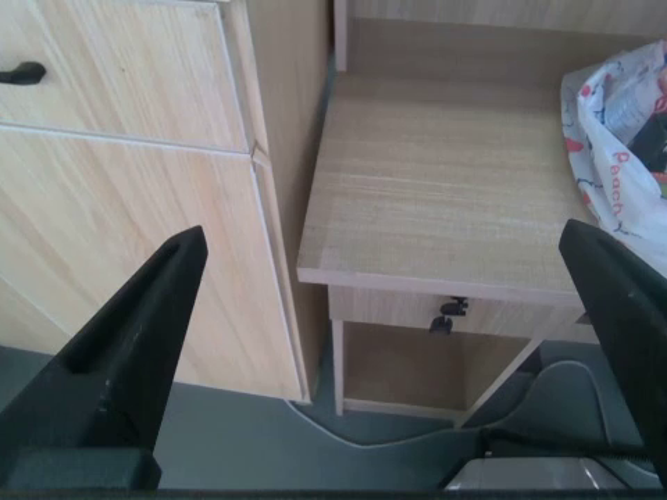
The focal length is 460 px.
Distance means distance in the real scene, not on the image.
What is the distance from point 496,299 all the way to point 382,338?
0.59 m

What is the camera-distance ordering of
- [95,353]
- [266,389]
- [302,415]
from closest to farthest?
[95,353] → [266,389] → [302,415]

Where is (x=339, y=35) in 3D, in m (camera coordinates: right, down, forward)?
(0.007, -0.274, 0.599)

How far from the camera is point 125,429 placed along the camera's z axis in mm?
83

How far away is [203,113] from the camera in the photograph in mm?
371

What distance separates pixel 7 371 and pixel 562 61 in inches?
53.81

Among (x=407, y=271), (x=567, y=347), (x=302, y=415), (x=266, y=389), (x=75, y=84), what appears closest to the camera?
(x=75, y=84)

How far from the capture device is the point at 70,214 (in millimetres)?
526

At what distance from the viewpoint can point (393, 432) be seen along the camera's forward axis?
1044 mm

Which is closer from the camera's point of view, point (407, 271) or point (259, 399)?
point (407, 271)

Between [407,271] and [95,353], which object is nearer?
[95,353]

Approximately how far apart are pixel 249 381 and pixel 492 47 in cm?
73.3

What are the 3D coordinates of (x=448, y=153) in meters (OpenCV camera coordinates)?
(0.136, -0.115, 0.558)

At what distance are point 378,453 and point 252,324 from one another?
1.707 feet

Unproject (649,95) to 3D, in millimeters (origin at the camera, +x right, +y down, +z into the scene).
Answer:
(331, -162, 486)

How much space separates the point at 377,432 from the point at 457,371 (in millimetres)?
231

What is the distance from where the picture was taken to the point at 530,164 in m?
0.55

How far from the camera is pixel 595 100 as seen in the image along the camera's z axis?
1.822 ft

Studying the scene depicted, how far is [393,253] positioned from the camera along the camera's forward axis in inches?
18.67

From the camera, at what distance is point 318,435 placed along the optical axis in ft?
3.43

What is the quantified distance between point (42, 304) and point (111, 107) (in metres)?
0.54

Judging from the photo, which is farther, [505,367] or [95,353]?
[505,367]

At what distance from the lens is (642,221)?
421 millimetres
